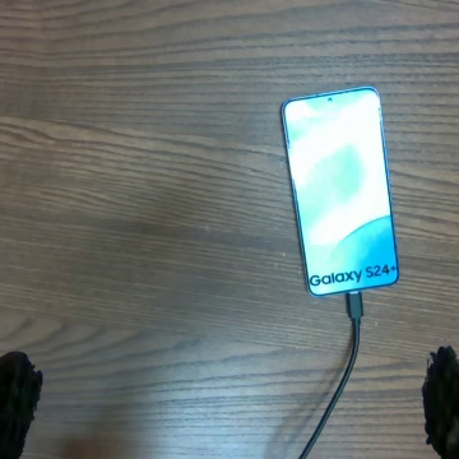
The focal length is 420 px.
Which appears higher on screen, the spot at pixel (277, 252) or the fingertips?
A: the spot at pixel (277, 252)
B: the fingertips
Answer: A
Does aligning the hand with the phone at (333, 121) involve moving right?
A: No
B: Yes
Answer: B
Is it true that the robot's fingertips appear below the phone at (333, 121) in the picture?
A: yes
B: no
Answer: A
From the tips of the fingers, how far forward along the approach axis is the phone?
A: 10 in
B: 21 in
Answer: A
